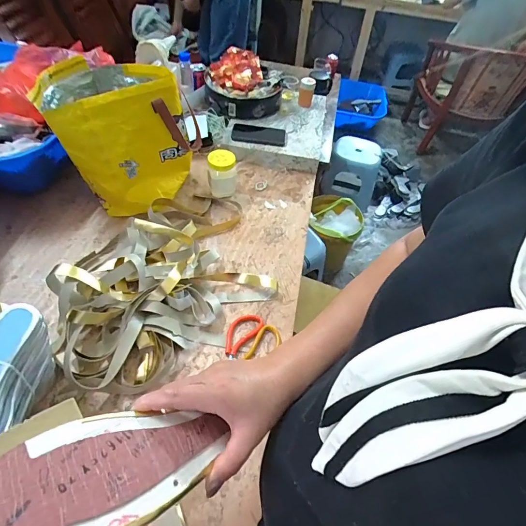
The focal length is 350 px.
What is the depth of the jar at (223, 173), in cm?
94.4
